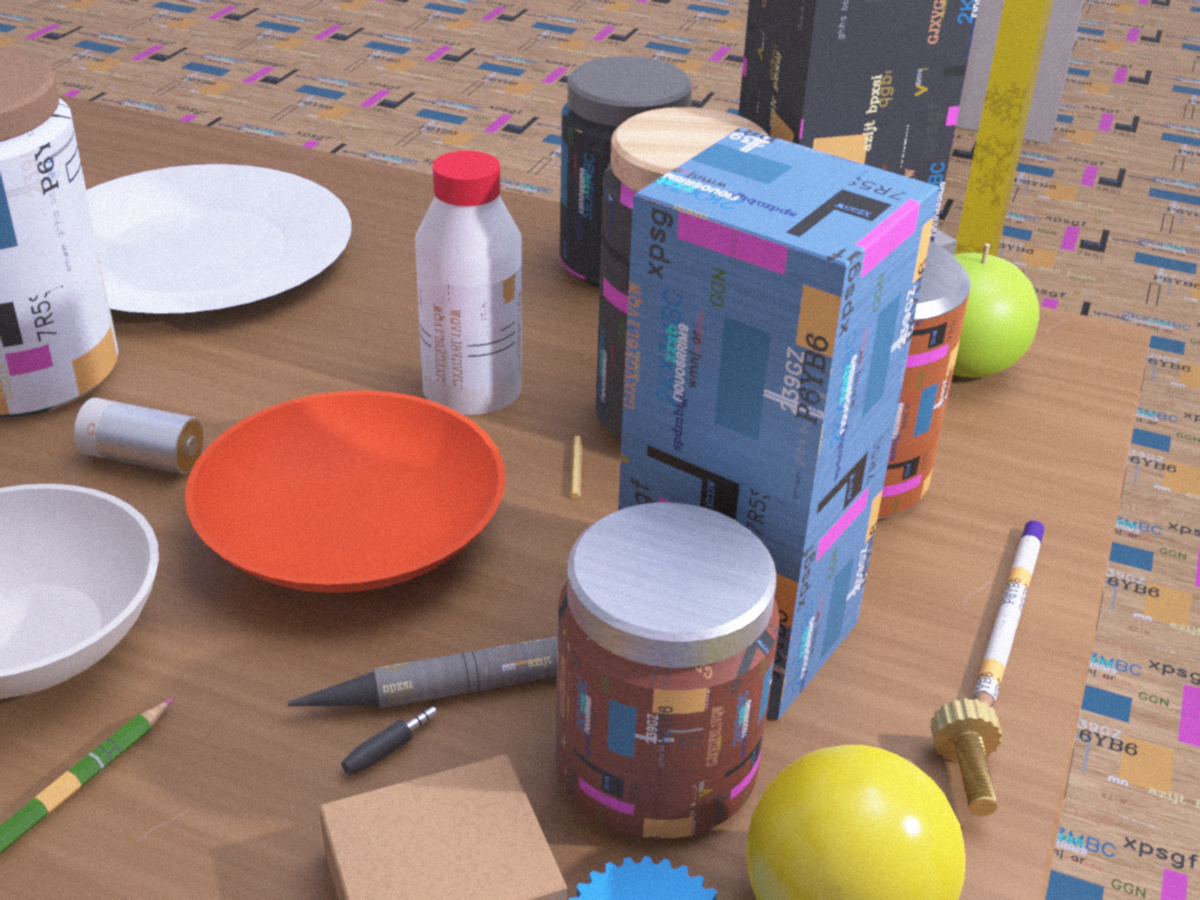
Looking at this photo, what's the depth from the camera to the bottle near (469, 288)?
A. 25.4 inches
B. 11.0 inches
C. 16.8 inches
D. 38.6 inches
A
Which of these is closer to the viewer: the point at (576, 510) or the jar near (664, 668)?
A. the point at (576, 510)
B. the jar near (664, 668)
B
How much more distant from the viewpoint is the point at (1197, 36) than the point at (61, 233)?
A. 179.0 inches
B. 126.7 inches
B
